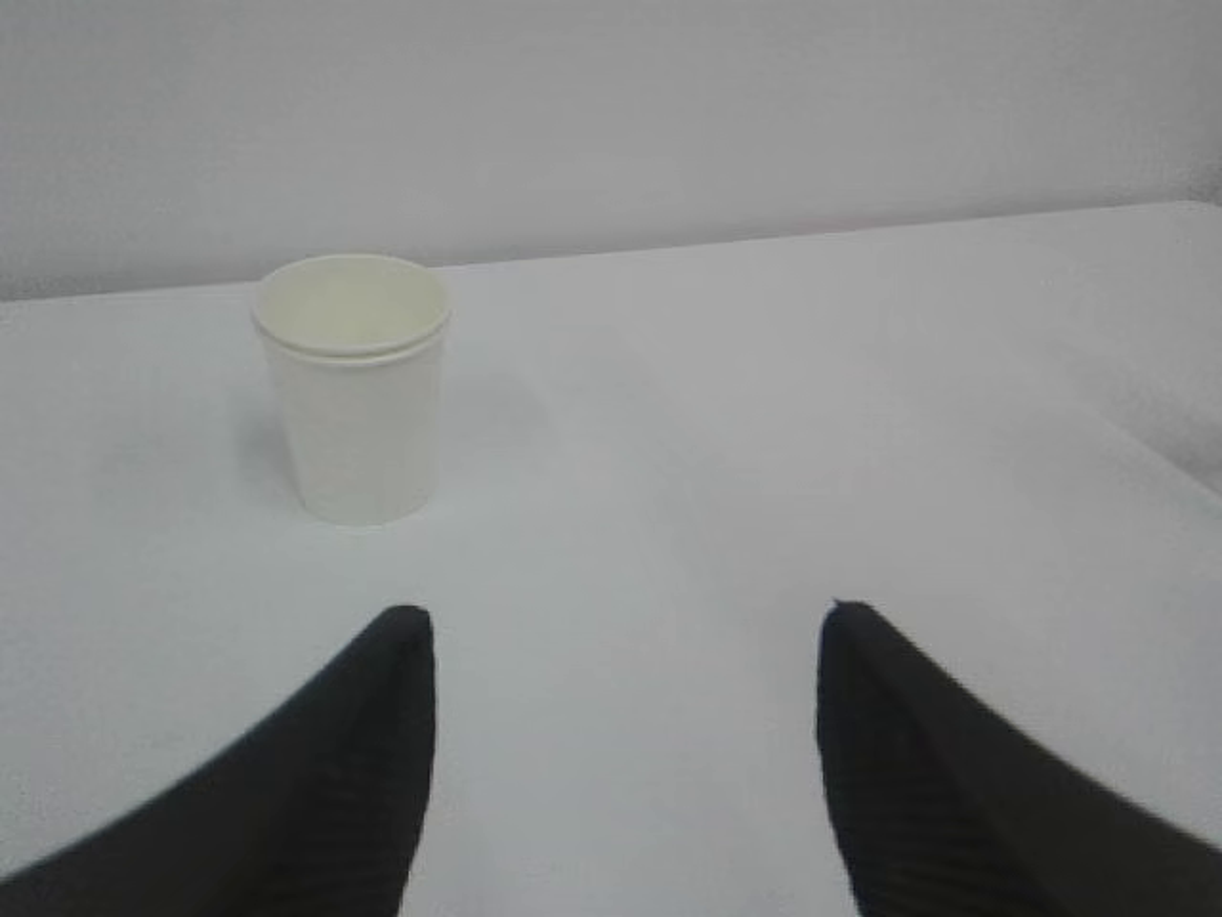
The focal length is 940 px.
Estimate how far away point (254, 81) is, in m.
0.484
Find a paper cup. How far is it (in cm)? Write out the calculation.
Location: (350, 325)
Opposite edges: (350, 256), (350, 524)
Size in the image = 524 − 256 = 268 px
True size ≈ 10.3 cm
Distance from the camera = focal length × true size ÷ size in the image = 940 × 10.3 ÷ 268 = 36.1 cm
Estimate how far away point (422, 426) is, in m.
0.352
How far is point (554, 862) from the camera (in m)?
0.256
